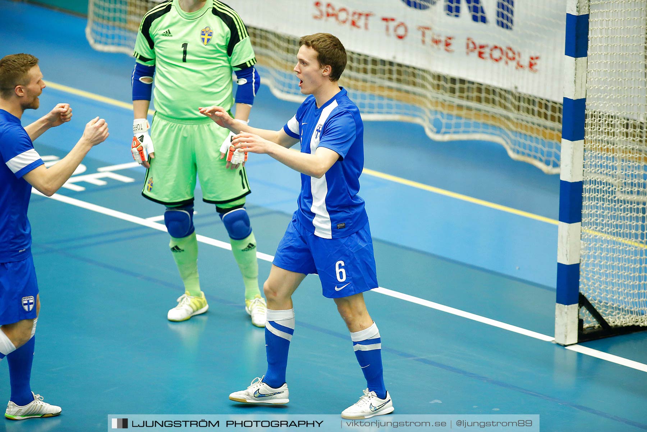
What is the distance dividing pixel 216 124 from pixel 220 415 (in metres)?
3.16

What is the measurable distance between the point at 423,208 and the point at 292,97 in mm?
8492

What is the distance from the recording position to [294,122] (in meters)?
10.5

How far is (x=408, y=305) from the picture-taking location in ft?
46.0

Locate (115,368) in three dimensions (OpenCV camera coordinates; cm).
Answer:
(-140, 103, 1148)

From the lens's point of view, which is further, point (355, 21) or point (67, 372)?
point (355, 21)

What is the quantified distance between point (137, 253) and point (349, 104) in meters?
6.35

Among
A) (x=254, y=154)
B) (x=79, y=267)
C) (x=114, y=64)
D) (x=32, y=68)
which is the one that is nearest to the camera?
(x=32, y=68)

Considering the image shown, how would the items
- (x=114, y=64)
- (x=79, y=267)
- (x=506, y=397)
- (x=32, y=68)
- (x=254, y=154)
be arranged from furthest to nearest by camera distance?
1. (x=114, y=64)
2. (x=254, y=154)
3. (x=79, y=267)
4. (x=506, y=397)
5. (x=32, y=68)

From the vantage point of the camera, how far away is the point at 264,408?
1059cm

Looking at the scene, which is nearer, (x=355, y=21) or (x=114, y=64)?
(x=355, y=21)

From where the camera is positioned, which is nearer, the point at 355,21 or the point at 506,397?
the point at 506,397

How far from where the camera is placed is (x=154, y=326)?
42.5 feet

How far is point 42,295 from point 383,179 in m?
7.75

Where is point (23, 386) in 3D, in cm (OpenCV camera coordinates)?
(-173, 99, 986)

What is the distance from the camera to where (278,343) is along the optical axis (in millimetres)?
10414

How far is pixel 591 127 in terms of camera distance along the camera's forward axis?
13.0m

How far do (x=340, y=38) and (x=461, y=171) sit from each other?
5318mm

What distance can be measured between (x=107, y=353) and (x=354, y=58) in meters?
16.2

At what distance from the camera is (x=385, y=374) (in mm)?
11602

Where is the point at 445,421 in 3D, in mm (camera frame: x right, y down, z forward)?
(740, 1245, 10375)

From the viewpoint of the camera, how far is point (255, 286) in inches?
528

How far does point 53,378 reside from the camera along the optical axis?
11117mm
